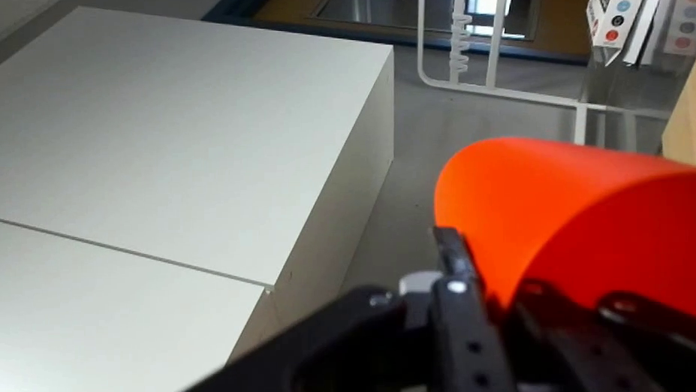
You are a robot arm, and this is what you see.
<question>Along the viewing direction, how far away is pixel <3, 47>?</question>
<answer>139 cm.</answer>
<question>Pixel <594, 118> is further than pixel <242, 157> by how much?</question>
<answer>53 cm.</answer>
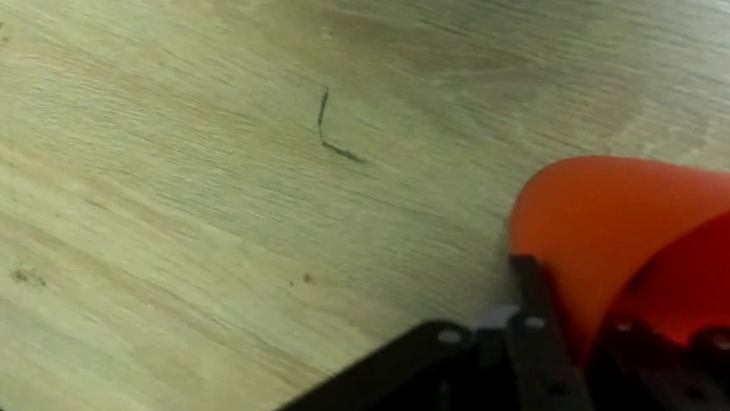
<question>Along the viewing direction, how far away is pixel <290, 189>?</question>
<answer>32 cm.</answer>
